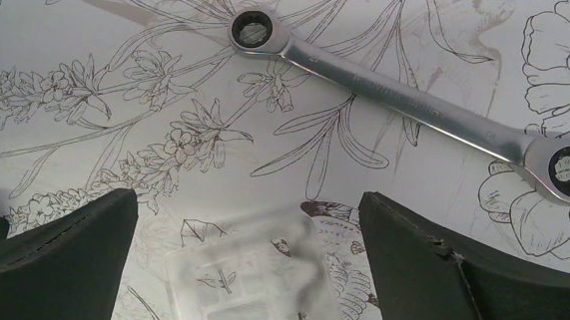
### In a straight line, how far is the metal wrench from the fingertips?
6.9 in

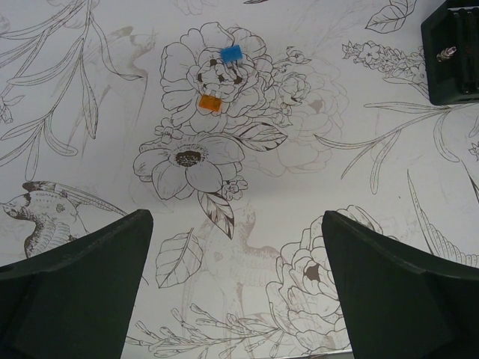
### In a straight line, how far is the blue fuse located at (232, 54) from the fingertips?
7.2 in

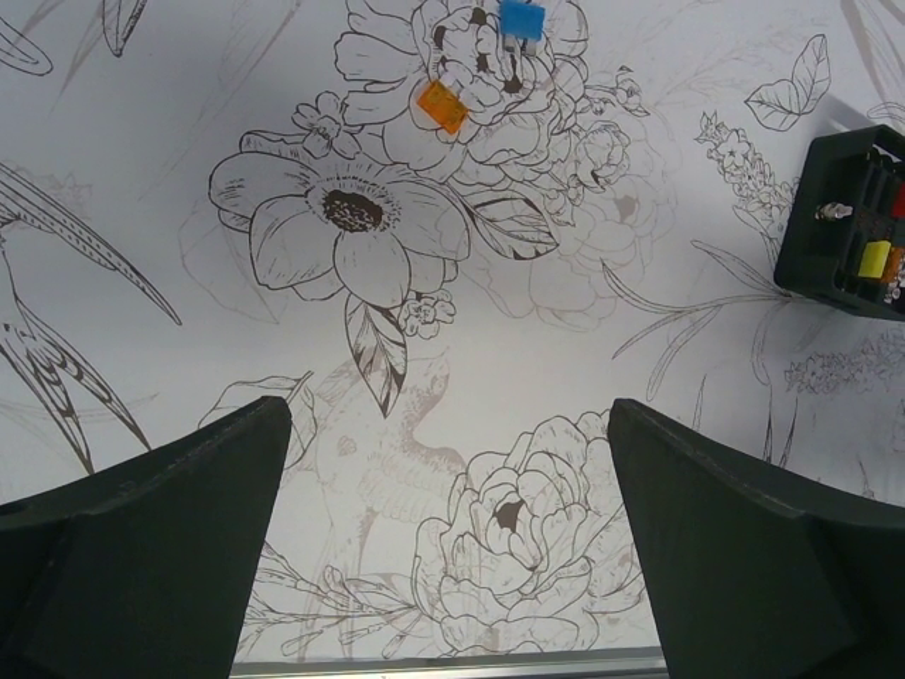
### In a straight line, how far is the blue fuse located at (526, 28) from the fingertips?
6.6 in

